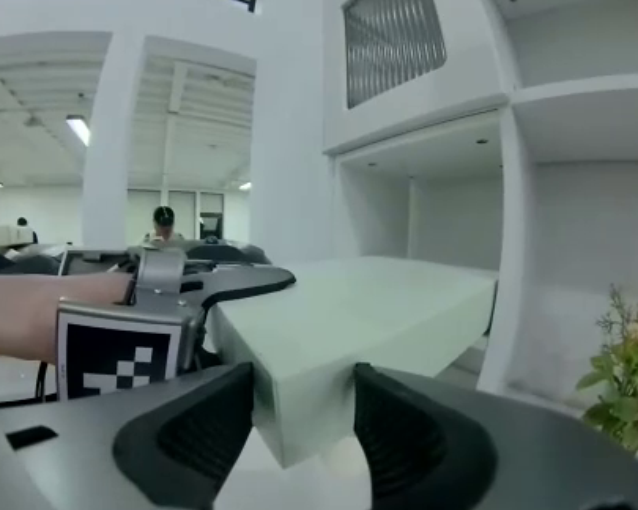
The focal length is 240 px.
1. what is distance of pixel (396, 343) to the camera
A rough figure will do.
4 in
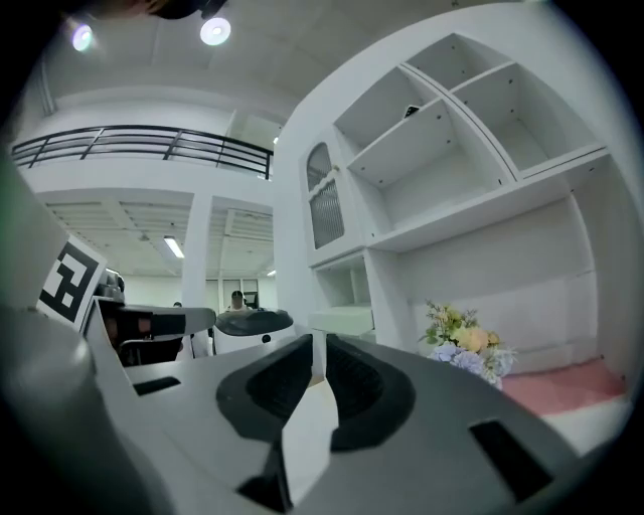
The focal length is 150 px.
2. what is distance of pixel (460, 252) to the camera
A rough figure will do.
16 in
